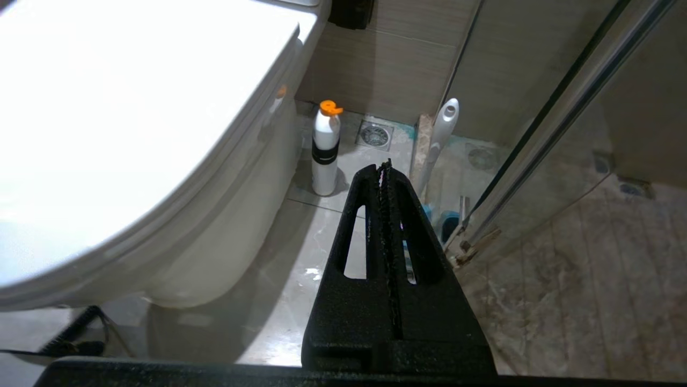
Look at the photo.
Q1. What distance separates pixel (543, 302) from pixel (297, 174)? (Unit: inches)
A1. 24.6 inches

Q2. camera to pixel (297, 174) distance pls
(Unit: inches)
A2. 34.3 inches

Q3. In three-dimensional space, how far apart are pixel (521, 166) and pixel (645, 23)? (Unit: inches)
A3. 5.6 inches

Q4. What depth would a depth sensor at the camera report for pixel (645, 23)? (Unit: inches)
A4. 8.4 inches

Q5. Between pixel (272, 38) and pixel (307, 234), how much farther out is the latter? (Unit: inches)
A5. 12.0 inches

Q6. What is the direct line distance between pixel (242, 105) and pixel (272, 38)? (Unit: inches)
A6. 5.5 inches

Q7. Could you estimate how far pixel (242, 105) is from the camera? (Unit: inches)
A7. 15.9 inches

